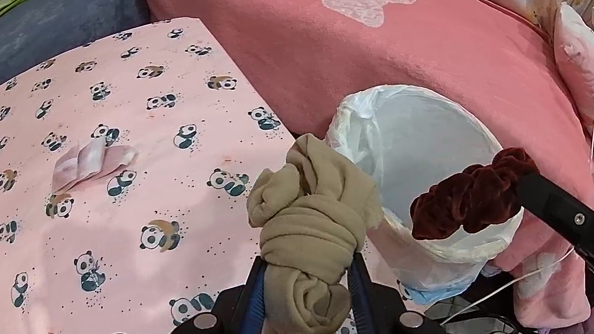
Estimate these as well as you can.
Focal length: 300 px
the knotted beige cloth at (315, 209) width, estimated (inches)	1.7
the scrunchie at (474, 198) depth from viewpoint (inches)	5.2
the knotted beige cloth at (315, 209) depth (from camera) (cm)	11.7
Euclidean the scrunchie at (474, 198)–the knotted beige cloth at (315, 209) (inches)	3.1
